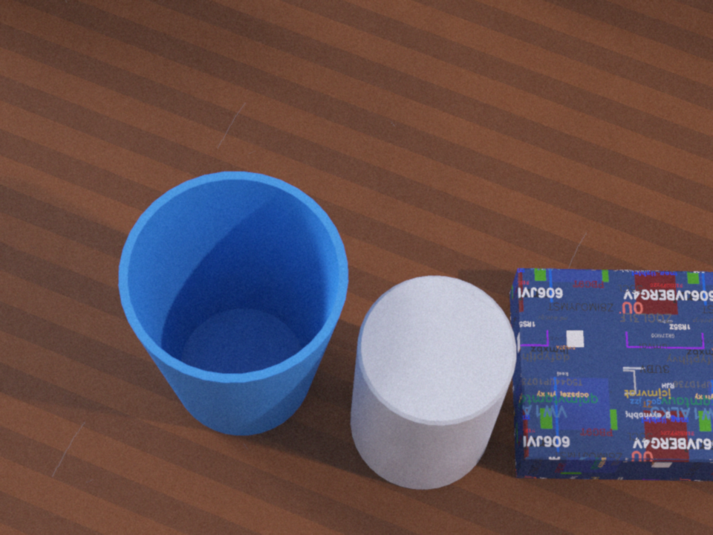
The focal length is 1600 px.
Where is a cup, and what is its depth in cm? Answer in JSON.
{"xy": [235, 296], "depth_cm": 62.4}
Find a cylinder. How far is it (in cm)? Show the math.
Pixel: (430, 380)
Opposite edges: (356, 355), (499, 408)
Size in the image = sqrt((499 - 356)^2 + (408 - 355)^2) = 153 px
Physical size: about 5.2 cm
Distance from the camera = focal length * physical size / size in the image = 1600 * 5.2 / 153 = 54.4 cm
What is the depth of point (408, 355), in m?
0.54
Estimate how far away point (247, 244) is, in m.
0.59
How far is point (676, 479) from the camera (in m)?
0.61
